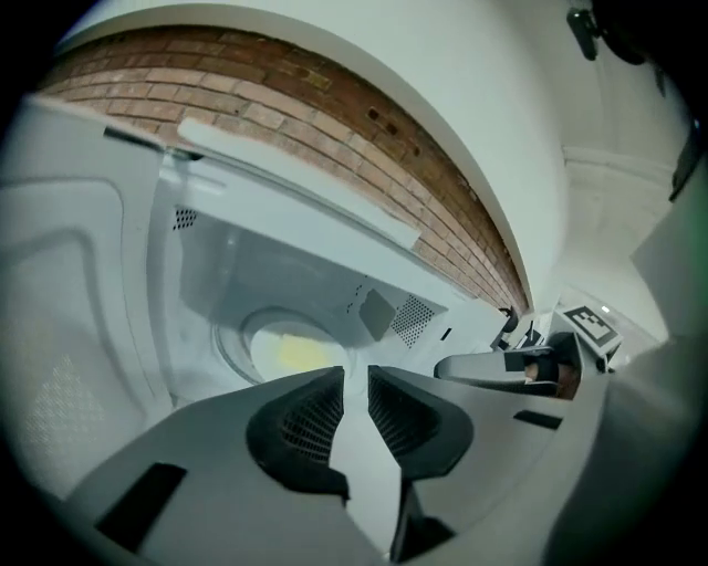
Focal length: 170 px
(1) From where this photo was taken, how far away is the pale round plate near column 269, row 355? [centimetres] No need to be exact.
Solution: I'd say 22 cm.
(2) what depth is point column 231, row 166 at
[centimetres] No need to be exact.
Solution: It's about 7 cm away.
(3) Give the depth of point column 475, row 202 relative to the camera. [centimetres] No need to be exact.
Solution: Somewhere near 65 cm.
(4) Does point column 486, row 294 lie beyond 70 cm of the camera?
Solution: Yes
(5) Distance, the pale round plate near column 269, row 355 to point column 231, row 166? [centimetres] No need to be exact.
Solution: About 24 cm, straight-line.
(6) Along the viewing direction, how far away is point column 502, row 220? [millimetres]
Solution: Approximately 625 mm.
